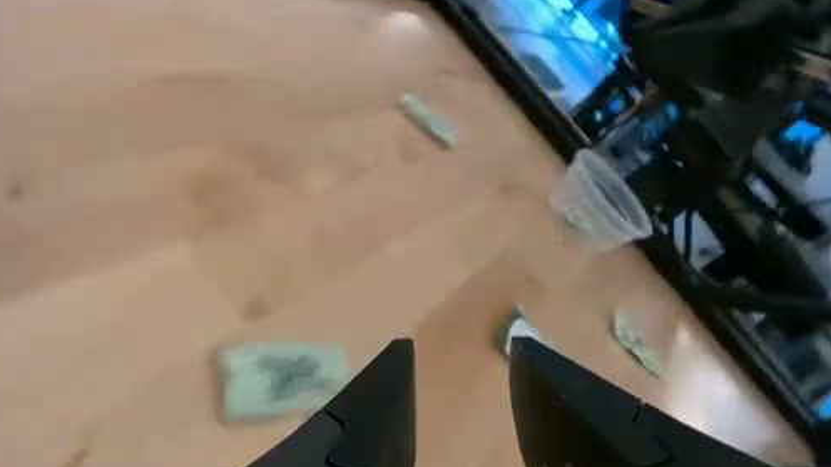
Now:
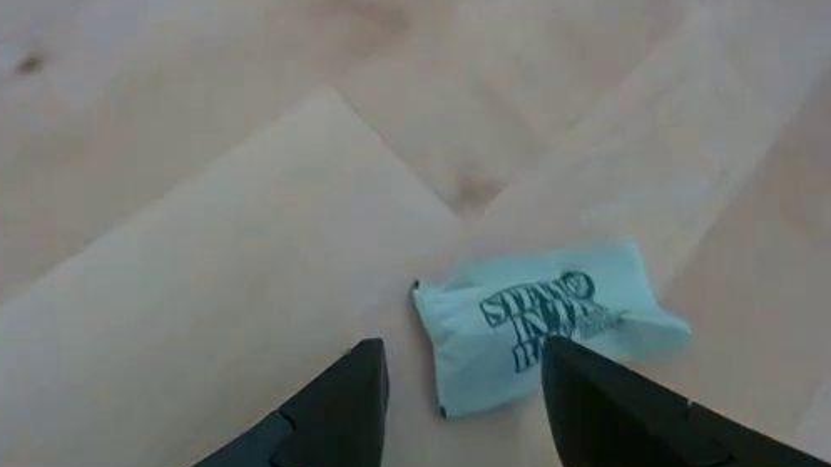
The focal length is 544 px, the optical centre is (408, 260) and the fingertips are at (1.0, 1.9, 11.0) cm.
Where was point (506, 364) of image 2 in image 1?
[262, 394]
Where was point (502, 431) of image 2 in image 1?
[256, 430]
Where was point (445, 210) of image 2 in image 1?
[236, 318]
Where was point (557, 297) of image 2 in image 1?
[295, 368]
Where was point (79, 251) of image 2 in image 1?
[5, 301]
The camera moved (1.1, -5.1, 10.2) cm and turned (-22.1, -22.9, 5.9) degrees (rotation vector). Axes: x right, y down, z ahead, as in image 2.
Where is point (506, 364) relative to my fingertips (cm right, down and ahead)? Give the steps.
Match in image 1: (262, 394)
Lens distortion: small
Corrected for the turn = (262, 394) rotated by (22.1, 22.9, -5.9) degrees = (489, 180)
Disparity in y = 180 − 364 = -184 px
Pixels from centre = 180 − 260 = -80 px
Depth = (focal length × move down − pixels from centre × move ahead) / disparity = (544 × (-5.1) − (-80) × 10.2) / (-184) = (-2774.4 − (-816)) / (-184) = -1958.4 / (-184) = 10.6 cm
Right of the camera = (x − centre x) × depth / focal length = (506 − 408) × 10.6 / 544 = 1.9 cm
Down from the camera = (y − centre y) × depth / focal length = (364 − 260) × 10.6 / 544 = 2.0 cm
Offset = (right, down, depth) − fingertips = (1.9, 2.0, 10.6) − (1.0, 1.9, 11.0) = (0.9, 0.1, -0.4) cm
Between the fingers? yes
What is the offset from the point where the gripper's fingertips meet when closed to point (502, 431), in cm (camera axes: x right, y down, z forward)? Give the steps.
Match in image 1: (256, 430)
Lens distortion: small
Corrected for the turn = (256, 430) rotated by (22.1, 22.9, -5.9) degrees = (488, 214)
Disparity in y = 214 − 431 = -217 px
Pixels from centre = 214 − 260 = -46 px
Depth = (focal length × move down − pixels from centre × move ahead) / disparity = (544 × (-5.1) − (-46) × 10.2) / (-217) = (-2774.4 − (-469.2)) / (-217) = -2305.2 / (-217) = 10.6 cm
Right of the camera = (x − centre x) × depth / focal length = (502 − 408) × 10.6 / 544 = 1.8 cm
Down from the camera = (y − centre y) × depth / focal length = (431 − 260) × 10.6 / 544 = 3.3 cm
Offset = (right, down, depth) − fingertips = (1.8, 3.3, 10.6) − (1.0, 1.9, 11.0) = (0.8, 1.4, -0.4) cm
Between the fingers? maybe
